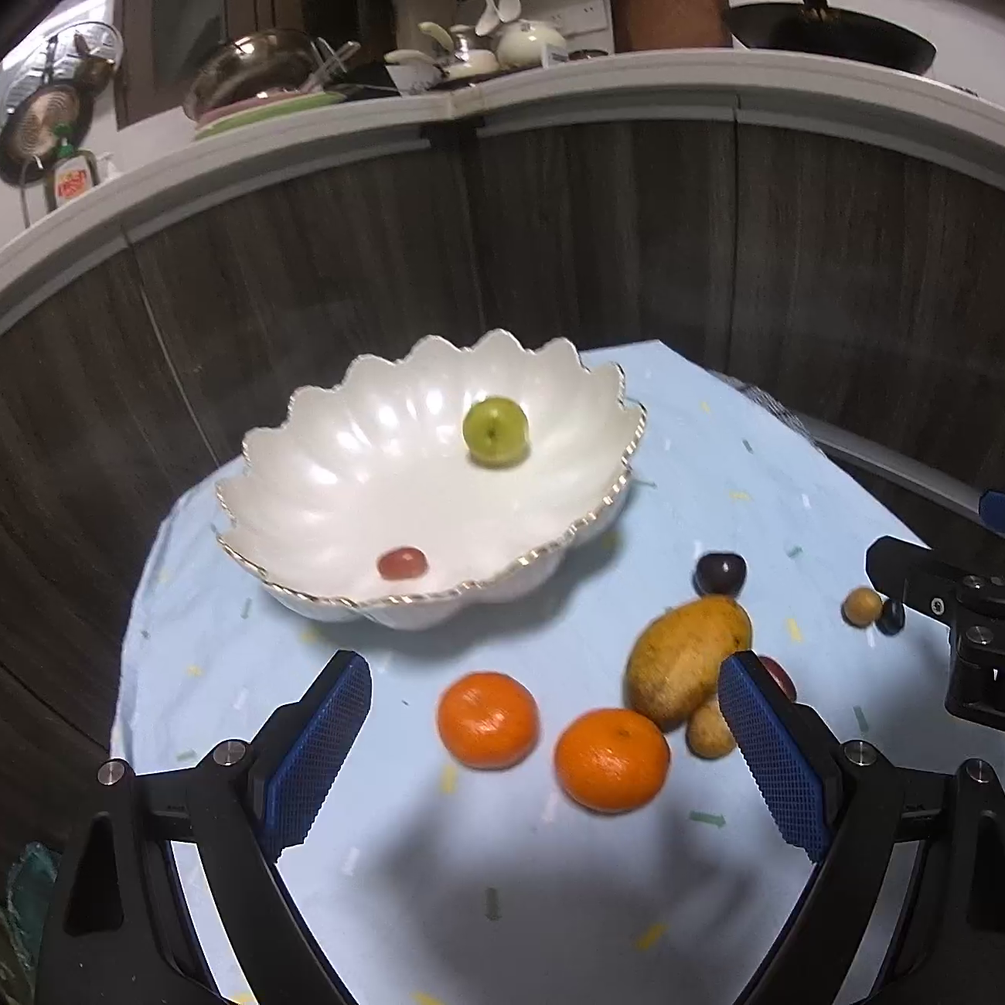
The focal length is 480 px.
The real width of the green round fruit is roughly 48 millimetres.
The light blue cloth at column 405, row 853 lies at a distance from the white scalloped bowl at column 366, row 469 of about 285 millimetres.
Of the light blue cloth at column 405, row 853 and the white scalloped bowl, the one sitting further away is the white scalloped bowl.
